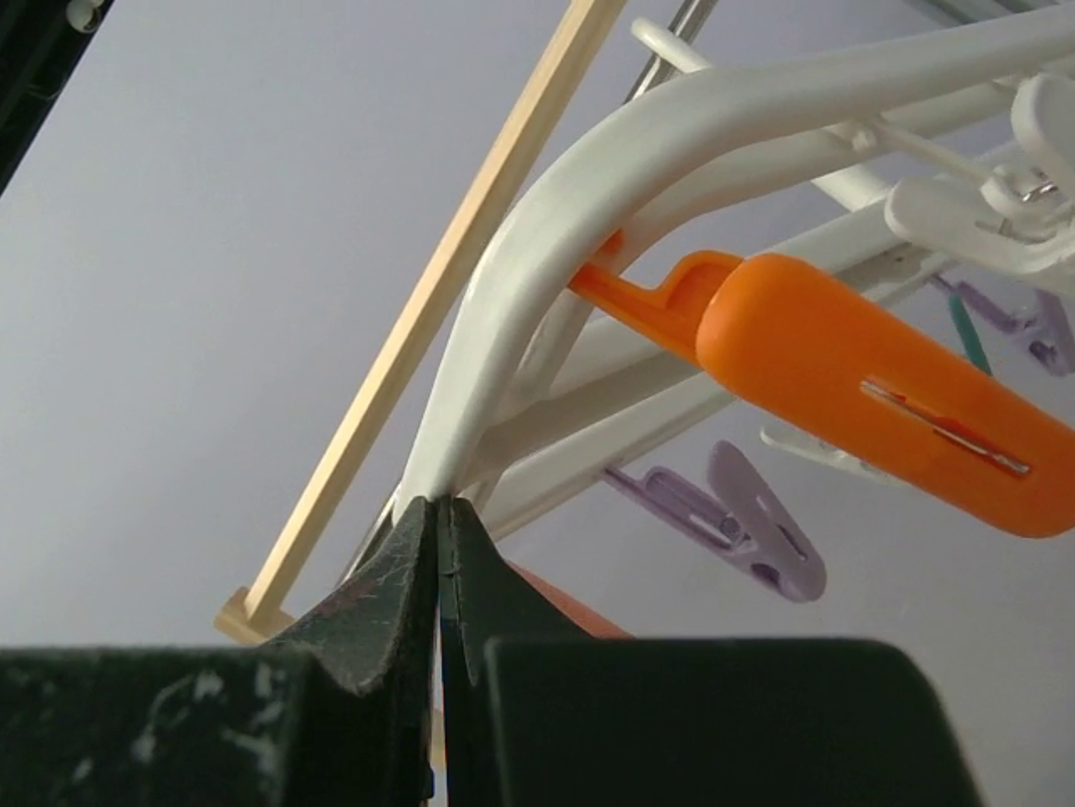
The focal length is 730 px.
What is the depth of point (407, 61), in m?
0.525
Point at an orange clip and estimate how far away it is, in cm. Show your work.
Pixel: (800, 343)
Edge pixels: (871, 462), (934, 341)
Apparent span = sqrt((934 - 871)**2 + (462 - 341)**2) = 136 px
Actual span ~ 2.3 cm
Depth = focal length * actual span / apparent span = 730 * 2.3 / 136 = 12.3 cm
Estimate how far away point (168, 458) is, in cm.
53.1
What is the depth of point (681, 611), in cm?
51.9
